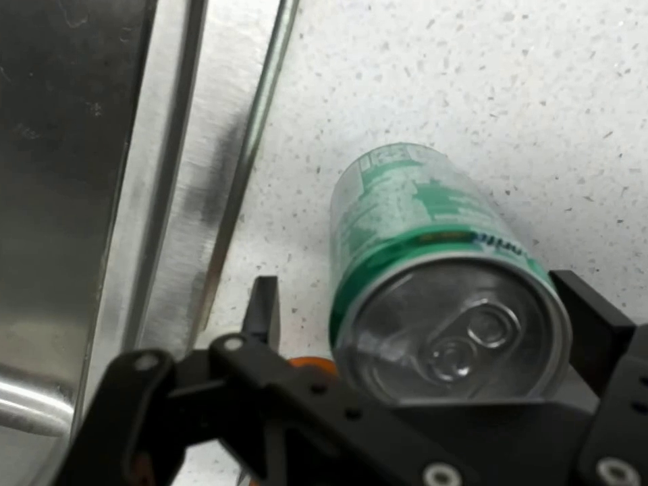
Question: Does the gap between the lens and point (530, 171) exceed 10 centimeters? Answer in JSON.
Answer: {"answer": true}

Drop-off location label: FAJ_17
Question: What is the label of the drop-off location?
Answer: FAJ_17

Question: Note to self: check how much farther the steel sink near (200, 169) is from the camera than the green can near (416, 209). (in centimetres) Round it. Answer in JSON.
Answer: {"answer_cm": 7}

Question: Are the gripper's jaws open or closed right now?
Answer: The gripper is open, with its jaws spread apart.

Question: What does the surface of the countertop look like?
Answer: It is pale with small darker speckles scattered across it.

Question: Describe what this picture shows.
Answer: A black gripper is reaching toward a green and silver drink can on a speckled counter beside a metal sink.

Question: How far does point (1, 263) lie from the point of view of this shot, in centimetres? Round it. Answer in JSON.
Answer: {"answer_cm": 38}

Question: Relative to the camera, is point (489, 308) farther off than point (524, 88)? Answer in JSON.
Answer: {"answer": false}

